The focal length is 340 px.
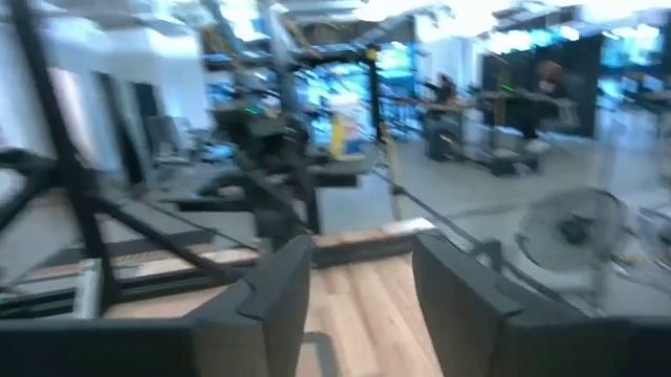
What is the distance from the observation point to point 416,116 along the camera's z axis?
205.26 inches

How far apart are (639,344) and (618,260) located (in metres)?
2.787

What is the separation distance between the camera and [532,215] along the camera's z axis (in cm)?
192.0

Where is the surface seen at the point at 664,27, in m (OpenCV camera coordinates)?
(3.936, -1.939, 4.025)

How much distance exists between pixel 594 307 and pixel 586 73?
3.905m

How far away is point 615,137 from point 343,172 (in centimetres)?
504.1

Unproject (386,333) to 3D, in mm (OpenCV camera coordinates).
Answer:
(85, 225, 535)

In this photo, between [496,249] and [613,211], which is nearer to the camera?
[496,249]

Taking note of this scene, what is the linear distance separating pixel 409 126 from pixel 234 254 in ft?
15.904

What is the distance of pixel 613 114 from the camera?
14.378 ft

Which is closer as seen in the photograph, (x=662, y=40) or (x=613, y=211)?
(x=613, y=211)

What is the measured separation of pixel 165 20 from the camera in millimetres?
4777

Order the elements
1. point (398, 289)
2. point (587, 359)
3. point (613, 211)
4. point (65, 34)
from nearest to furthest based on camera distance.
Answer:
point (587, 359) → point (398, 289) → point (613, 211) → point (65, 34)

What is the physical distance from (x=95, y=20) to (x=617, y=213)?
20.164 feet

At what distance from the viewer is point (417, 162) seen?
5.014m

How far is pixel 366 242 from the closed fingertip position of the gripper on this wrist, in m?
0.723

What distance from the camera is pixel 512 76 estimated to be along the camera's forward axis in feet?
15.077

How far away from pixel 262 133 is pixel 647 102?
219.66 inches

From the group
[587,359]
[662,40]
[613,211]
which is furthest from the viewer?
[662,40]

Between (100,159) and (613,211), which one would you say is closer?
(613,211)

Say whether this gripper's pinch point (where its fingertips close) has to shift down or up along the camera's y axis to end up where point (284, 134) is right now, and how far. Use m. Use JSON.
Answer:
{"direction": "up", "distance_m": 0.102}

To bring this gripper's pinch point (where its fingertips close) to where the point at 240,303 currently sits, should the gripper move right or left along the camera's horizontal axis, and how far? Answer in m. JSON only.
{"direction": "left", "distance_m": 0.028}

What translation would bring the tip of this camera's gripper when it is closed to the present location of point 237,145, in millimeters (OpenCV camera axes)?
(-163, -92, 436)

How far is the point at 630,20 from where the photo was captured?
4.185 metres

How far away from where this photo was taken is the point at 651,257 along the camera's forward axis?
211.8 centimetres

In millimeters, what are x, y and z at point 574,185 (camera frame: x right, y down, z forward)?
(2508, -52, 3504)

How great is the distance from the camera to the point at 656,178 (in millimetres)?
3424
